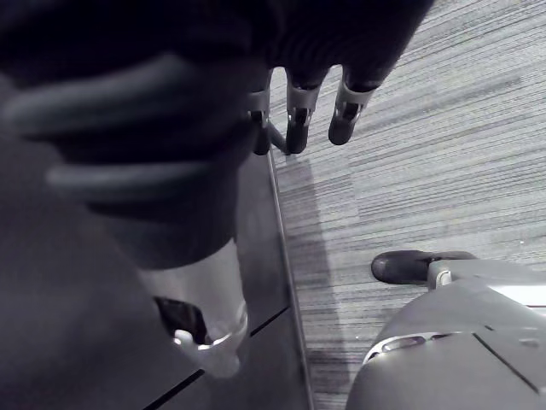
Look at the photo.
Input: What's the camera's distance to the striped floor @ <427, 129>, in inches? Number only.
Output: 21.4
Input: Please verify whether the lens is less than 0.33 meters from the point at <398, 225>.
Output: No
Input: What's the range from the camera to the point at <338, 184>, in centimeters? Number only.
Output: 60.9
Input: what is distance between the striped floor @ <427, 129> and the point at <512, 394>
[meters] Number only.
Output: 0.594
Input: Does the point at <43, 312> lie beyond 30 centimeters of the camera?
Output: No
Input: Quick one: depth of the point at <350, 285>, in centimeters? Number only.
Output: 59.0
